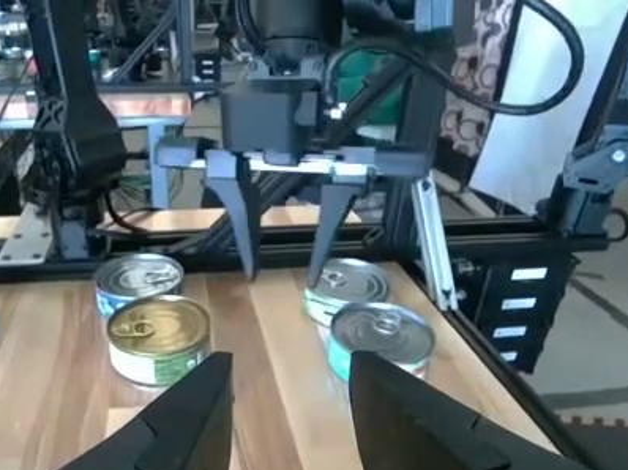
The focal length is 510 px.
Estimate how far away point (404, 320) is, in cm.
43.5
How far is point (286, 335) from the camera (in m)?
0.470
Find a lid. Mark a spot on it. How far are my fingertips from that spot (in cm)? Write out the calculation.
Where the fingertips would meet: pixel (298, 377), depth: about 11.0 cm
Lid: pixel (158, 325), depth: about 42.2 cm
Ahead = object depth - fingertip depth = 42.2 - 11.0 = 31.2 cm
Right of the fingertips: about -8.6 cm
Down from the fingertips: about 1.2 cm
Total distance = sqrt(ahead^2 + right^2 + down^2) = sqrt(31.2^2 + (-8.6)^2 + 1.2^2) = 32.4 cm
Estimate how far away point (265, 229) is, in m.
0.622
